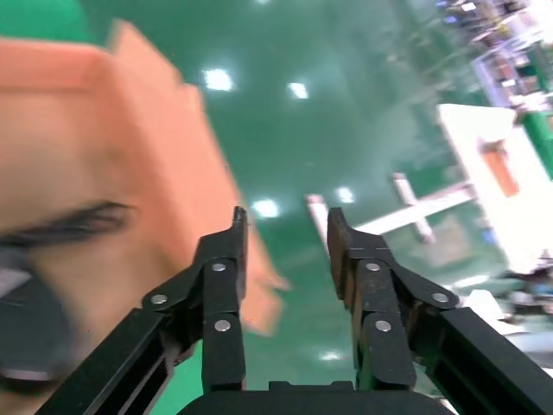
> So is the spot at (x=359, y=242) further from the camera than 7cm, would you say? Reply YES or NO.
YES.
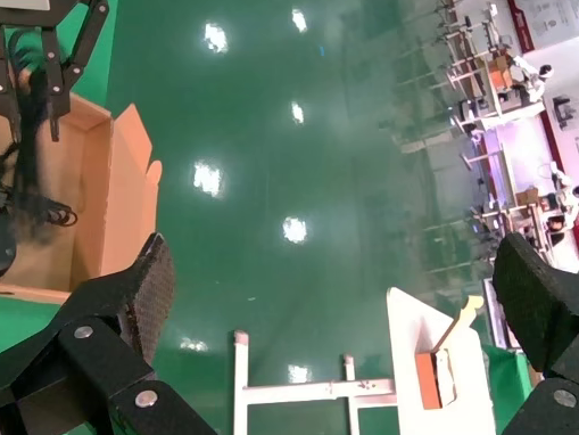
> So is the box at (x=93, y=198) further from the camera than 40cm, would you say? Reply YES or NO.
YES.
